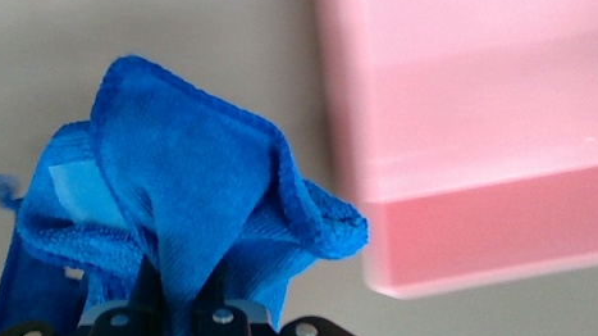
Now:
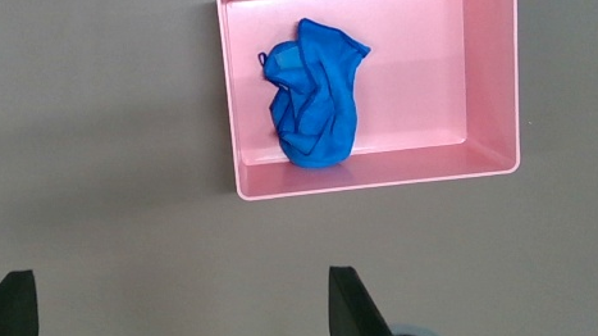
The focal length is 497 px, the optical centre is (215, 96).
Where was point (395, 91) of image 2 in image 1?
[590, 83]
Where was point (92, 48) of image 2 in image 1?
[79, 46]
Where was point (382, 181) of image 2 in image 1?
out of view
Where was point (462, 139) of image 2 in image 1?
out of view
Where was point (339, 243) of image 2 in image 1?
[485, 312]
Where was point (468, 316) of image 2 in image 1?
out of view
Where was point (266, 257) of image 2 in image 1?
out of view
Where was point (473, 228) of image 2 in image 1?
out of view
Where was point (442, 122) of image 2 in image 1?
out of view
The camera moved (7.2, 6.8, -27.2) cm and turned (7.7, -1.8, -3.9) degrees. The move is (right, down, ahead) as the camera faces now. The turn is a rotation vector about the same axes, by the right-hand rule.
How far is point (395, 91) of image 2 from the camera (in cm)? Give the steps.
Match in image 1: (590, 83)
Lens distortion: small
Corrected for the turn = (590, 83) rotated by (-7.7, 1.8, 3.9) degrees = (616, 178)
Disparity in x = 616 - 395 = 221 px
Pixels from centre = 616 - 215 = 401 px
Depth = (focal length · move right - pixels from centre · move ahead) / disparity = (497 · 7.2 - 401 · (-27.2)) / 221 = (3578.4 - (-10907.2)) / 221 = 14485.6 / 221 = 65.5 cm
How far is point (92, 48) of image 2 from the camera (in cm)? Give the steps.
Match in image 1: (79, 46)
Lens distortion: small
Corrected for the turn = (79, 46) rotated by (-7.7, 1.8, 3.9) degrees = (98, 105)
Disparity in y = 105 - 48 = 57 px
Pixels from centre = 105 - 96 = 9 px
Depth = (focal length · move down - pixels from centre · move ahead) / disparity = (497 · 6.8 - 9 · (-27.2)) / 57 = (3379.6 - (-244.8)) / 57 = 3624.4 / 57 = 63.6 cm
